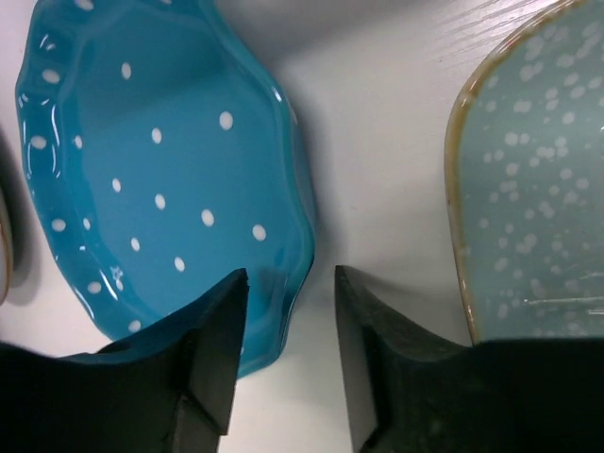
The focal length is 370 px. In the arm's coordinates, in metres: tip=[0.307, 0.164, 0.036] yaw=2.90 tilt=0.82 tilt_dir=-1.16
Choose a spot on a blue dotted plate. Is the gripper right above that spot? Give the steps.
Blue dotted plate: pixel (161, 170)
Spot straight below the gripper: (291, 277)
Offset right in the image ≈ -0.076 m
Offset up in the image ≈ 0.039 m
Image right, in the arm's axes = (cos(yaw), sin(yaw)) = (cos(2.90), sin(2.90)) = (-0.971, 0.239)
Image up, in the arm's axes = (-sin(yaw), cos(yaw)) = (-0.239, -0.971)
Move = offset right × image right + offset up × image up = -0.076 × (-0.971, 0.239) + 0.039 × (-0.239, -0.971) = (0.064, -0.056) m
New position = tip + move = (0.307, 0.164) + (0.064, -0.056) = (0.371, 0.108) m
Length of the move = √(0.064² + (-0.056)²) = 0.085 m
Lined up (within 0.02 m)? 0.085 ≥ 0.02, so no
